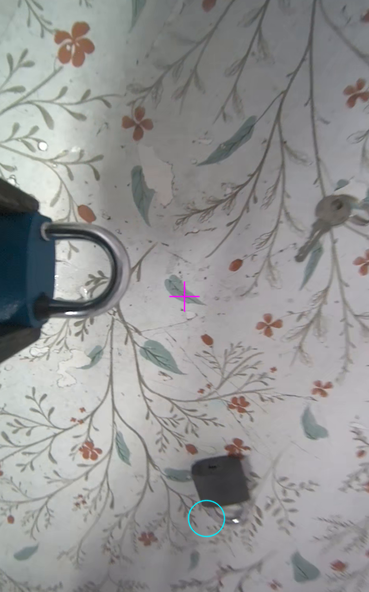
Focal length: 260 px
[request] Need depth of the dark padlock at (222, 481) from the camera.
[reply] 189 mm
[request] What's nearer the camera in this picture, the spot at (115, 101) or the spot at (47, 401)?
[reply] the spot at (115, 101)
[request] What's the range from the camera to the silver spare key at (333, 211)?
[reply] 142 mm
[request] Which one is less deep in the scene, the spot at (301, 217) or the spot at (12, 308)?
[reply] the spot at (12, 308)
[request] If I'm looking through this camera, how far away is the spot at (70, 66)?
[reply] 120 mm
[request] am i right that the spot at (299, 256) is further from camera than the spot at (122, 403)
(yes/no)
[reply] no
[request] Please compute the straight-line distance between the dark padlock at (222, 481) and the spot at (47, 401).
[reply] 121 mm
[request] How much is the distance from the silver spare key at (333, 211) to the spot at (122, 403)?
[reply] 169 mm
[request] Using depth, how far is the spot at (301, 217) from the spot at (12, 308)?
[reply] 136 mm
